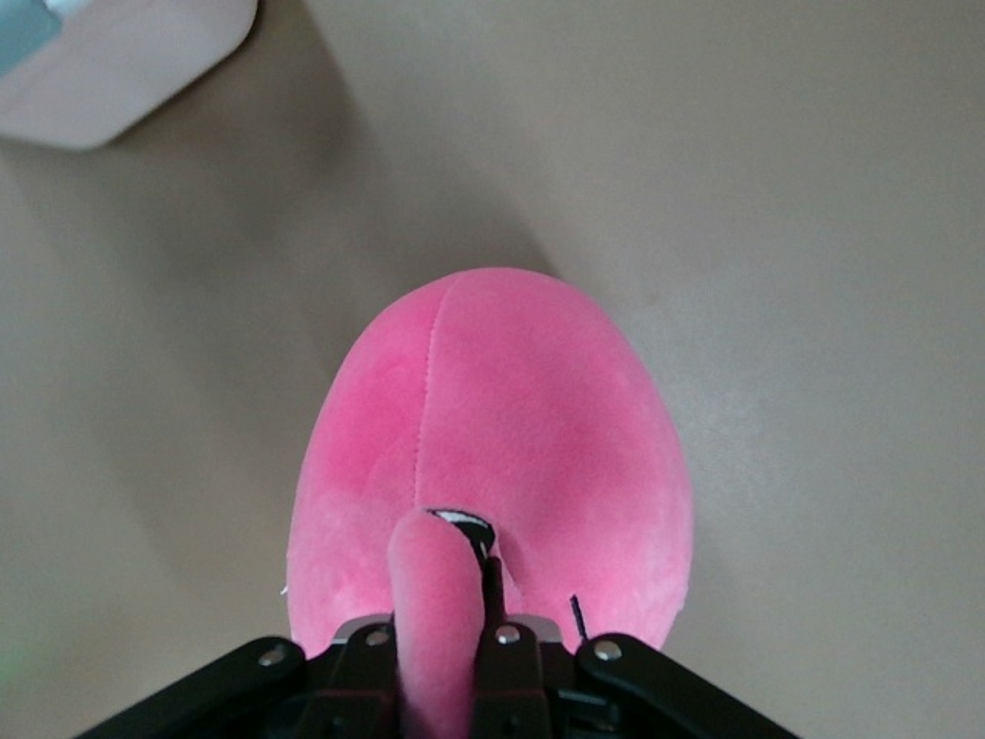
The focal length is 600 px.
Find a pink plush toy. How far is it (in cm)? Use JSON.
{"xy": [490, 399], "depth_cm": 17.4}
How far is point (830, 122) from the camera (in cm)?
34.8
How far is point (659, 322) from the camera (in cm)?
37.7
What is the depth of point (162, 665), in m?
0.467
